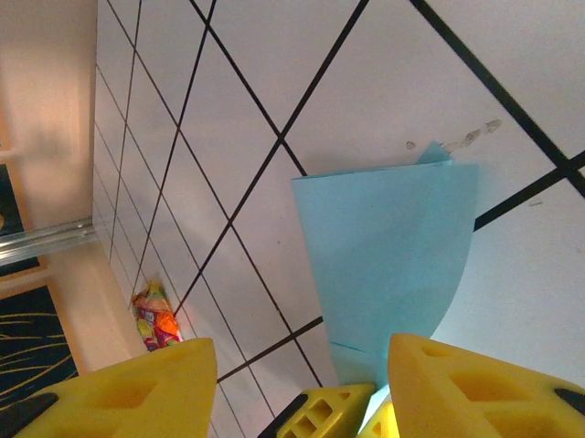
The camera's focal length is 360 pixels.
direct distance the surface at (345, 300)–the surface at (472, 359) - 5.3 inches
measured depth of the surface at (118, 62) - 15.1 inches
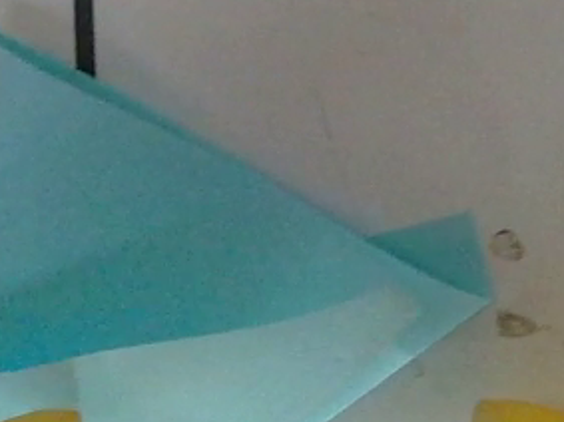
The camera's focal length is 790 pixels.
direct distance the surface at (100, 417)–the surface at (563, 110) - 3.2 inches
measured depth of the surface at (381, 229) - 4.1 inches
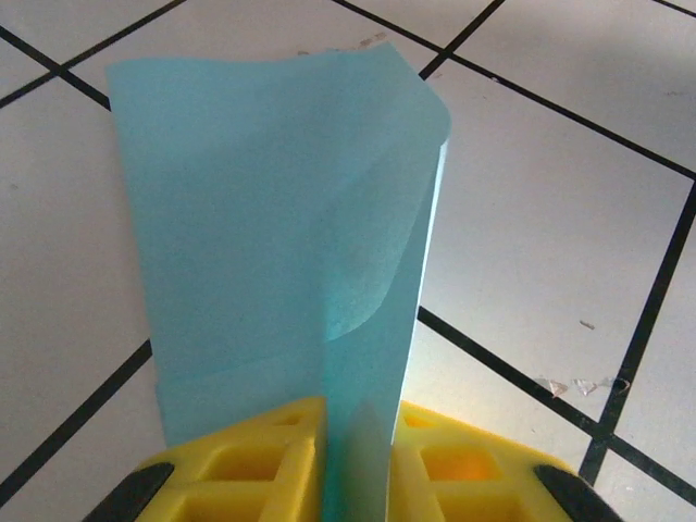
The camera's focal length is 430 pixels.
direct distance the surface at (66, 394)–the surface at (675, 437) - 5.7 inches
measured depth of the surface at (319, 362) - 4.1 inches
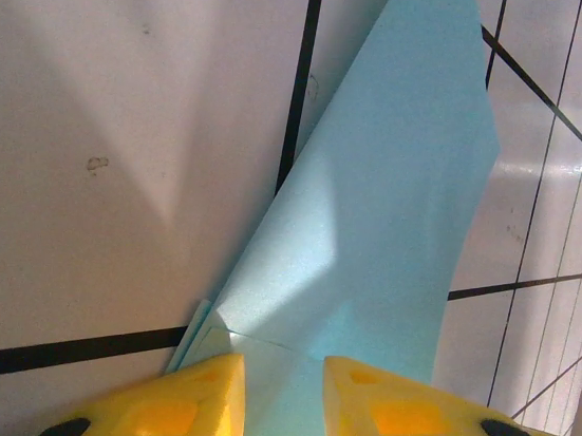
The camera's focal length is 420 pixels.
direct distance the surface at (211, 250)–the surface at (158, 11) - 1.7 inches
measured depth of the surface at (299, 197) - 3.8 inches
